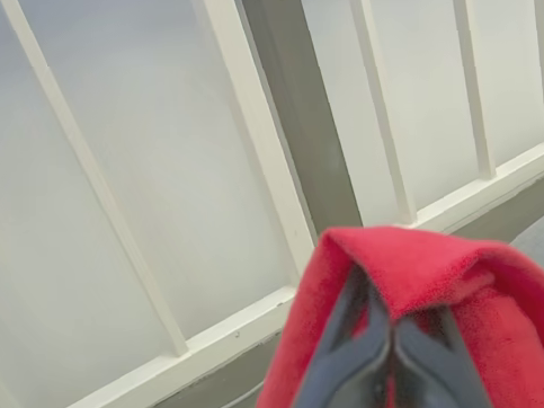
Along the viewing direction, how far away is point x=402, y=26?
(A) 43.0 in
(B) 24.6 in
A
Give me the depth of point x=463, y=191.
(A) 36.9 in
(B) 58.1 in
A
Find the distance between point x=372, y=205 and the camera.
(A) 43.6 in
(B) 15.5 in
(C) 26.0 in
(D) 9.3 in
A
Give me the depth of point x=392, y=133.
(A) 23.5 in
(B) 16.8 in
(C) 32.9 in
C
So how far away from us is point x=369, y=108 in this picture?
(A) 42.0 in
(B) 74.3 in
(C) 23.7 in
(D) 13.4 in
A
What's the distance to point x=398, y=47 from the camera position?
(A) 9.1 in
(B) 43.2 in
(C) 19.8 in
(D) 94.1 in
B
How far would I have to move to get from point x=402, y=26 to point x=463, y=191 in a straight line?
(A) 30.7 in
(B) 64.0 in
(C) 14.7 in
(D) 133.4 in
C
